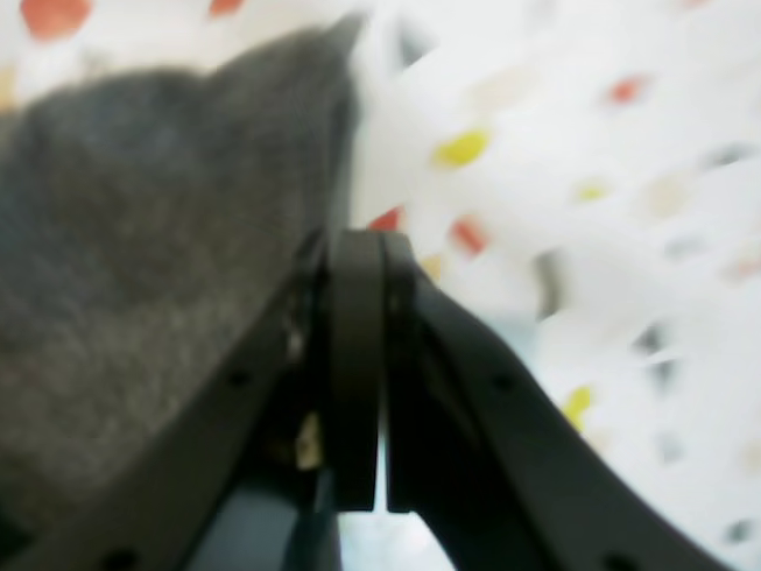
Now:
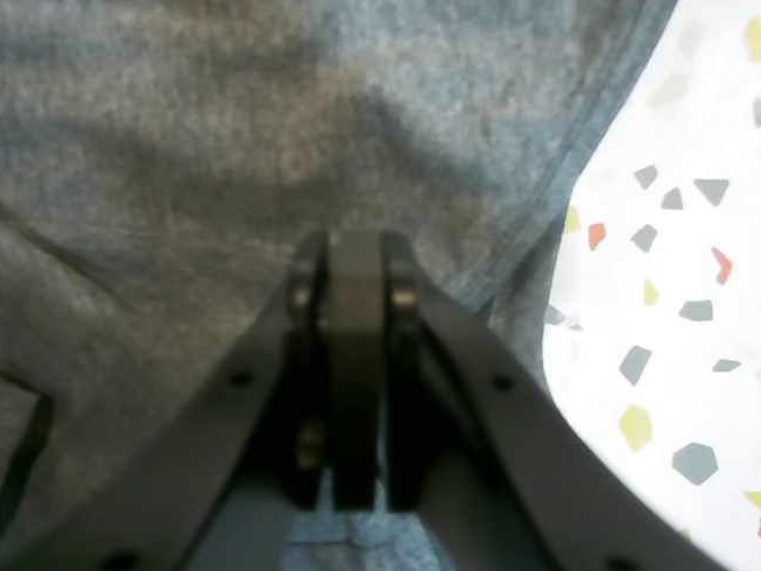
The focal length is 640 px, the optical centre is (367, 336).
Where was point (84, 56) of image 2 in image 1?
out of view
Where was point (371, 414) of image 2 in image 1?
on the gripper
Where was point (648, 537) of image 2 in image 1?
on the gripper
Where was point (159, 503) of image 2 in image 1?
on the gripper
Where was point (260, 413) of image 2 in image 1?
on the gripper
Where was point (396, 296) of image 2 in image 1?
on the gripper
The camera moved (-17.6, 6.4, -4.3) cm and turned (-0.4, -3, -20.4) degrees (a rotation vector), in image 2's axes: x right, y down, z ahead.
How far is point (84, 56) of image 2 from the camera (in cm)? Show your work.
Match in image 1: out of view, so can't triangulate
Estimated depth ≈ 17.9 cm
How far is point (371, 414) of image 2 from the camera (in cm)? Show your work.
Match in image 1: it moves with the camera, so can't triangulate
Estimated depth ≈ 9.2 cm
